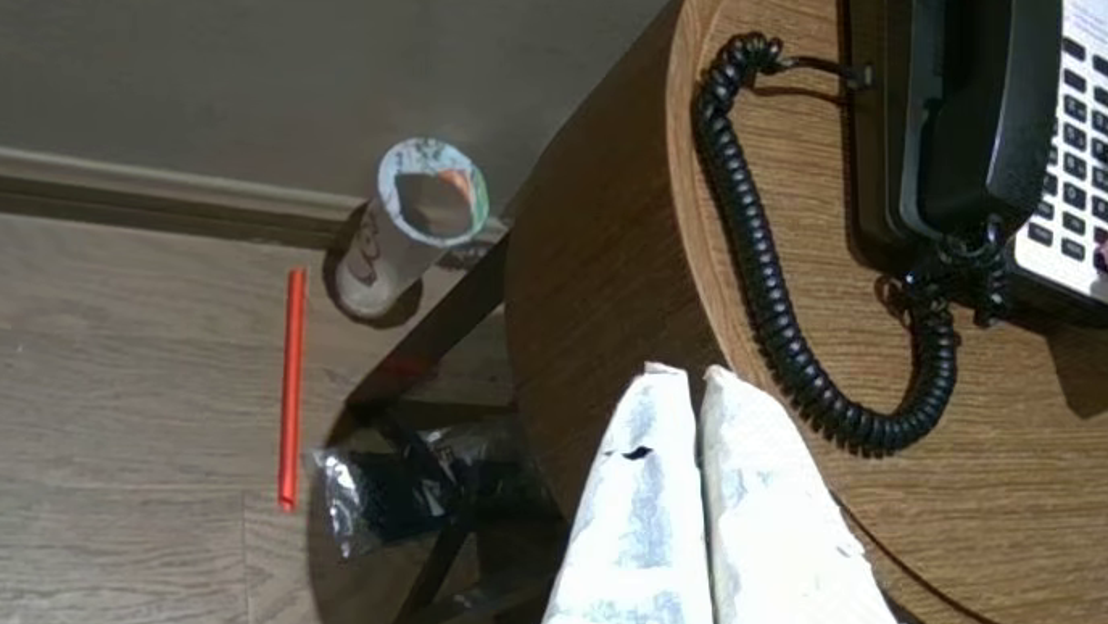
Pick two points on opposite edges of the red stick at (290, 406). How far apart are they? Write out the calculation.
True span ≈ 22.8 cm
Opposite edges: (286, 510), (297, 268)
Span in pixels = √((297 - 286)² + (510 - 268)²) = 242 px
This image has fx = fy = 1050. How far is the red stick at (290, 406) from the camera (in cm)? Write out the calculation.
Depth = focal length × true span / span in pixels = 1050 × 22.8 / 242 = 98.9 cm
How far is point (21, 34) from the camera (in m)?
0.68
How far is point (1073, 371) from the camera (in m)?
0.51
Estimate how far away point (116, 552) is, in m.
0.82
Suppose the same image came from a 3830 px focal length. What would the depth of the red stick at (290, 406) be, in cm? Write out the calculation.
Depth = focal length × true span / span in pixels = 3830 × 22.8 / 242 = 360.8 cm
